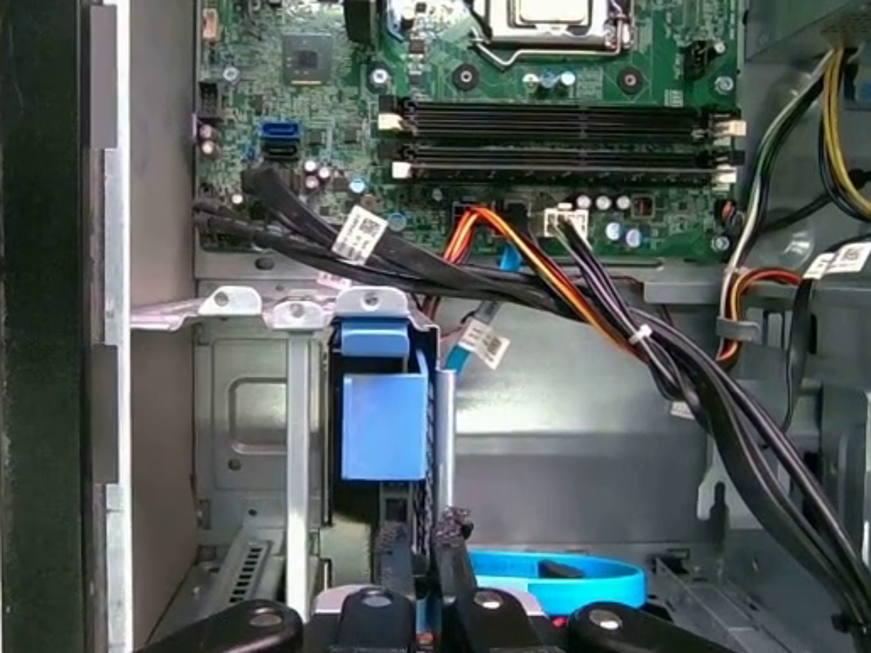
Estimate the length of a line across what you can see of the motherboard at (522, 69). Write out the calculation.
Real span ≈ 24.4 cm
Endpoints: (198, 69), (738, 69)
Span in the image = 738 − 198 = 540 px
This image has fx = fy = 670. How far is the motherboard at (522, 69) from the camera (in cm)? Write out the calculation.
Depth = focal length × real span / span in the image = 670 × 24.4 / 540 = 30.3 cm
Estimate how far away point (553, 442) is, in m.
0.326
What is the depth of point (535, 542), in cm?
32.6
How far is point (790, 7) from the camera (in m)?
0.280
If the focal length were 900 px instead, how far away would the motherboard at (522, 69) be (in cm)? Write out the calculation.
Depth = focal length × real span / span in the image = 900 × 24.4 / 540 = 40.7 cm
